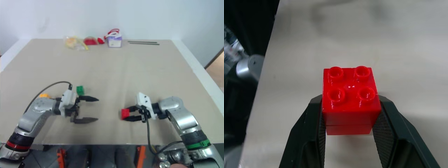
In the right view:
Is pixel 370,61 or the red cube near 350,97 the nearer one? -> red cube near 350,97
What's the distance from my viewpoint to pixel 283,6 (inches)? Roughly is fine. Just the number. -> 9
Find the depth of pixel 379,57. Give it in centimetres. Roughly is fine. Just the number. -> 15
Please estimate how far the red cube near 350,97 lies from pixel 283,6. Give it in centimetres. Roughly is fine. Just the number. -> 22
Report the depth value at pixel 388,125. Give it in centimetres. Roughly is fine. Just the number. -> 6
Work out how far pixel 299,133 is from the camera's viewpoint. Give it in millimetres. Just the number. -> 62
